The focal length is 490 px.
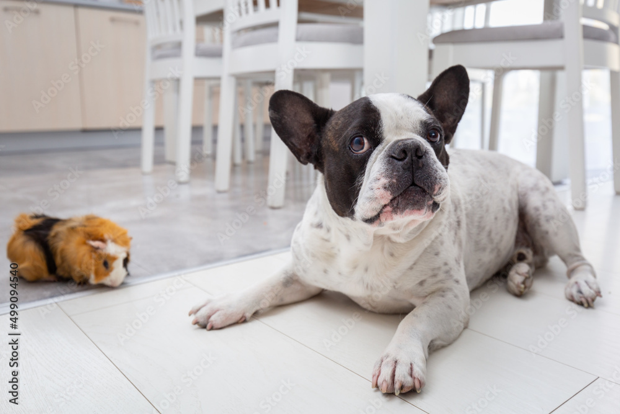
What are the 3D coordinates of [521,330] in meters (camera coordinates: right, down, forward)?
(0.57, 0.33, 1.33)

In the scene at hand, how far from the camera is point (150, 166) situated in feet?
13.6

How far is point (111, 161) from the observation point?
479cm

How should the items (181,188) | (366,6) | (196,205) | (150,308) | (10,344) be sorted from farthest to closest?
1. (181,188)
2. (196,205)
3. (366,6)
4. (150,308)
5. (10,344)

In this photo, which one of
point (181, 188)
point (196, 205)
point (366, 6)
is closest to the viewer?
point (366, 6)

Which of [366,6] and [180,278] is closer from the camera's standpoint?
[180,278]

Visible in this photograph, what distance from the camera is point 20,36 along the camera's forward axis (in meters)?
4.98

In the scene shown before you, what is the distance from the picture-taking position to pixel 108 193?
3.21 m

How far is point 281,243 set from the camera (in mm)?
2172

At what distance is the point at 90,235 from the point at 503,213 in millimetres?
1344

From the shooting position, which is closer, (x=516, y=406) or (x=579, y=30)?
(x=516, y=406)

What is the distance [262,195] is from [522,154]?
303cm

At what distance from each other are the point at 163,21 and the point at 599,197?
11.0 ft

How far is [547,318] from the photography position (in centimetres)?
140

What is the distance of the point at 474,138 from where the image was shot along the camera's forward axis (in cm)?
613

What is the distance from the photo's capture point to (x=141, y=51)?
18.7 feet

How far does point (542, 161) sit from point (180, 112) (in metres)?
2.67

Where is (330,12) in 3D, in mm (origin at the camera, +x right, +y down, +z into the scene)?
(171, -1650, 4180)

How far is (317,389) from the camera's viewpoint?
104cm

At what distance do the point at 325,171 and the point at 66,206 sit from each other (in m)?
2.04

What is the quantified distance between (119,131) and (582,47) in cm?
504

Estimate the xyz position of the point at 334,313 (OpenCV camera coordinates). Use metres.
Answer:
(0.07, 0.31, 1.44)

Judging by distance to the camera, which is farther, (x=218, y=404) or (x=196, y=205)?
(x=196, y=205)
